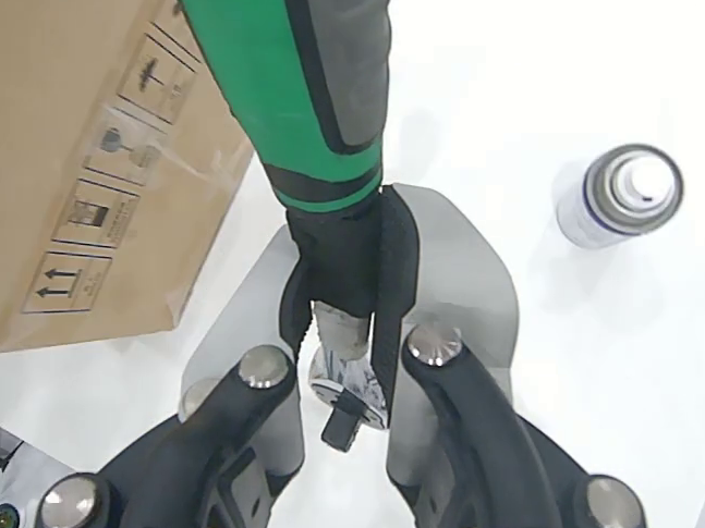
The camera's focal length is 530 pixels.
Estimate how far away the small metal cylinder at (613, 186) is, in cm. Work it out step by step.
True size ≈ 4.0 cm
Opposite edges: (599, 158), (637, 234)
Size in pixels = √((637 − 599)² + (234 − 158)²) = 85 px
Depth = focal length × true size / size in pixels = 530 × 4.0 / 85 = 24.9 cm
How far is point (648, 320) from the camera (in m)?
0.324
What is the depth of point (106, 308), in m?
0.302
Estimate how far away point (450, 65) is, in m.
0.372
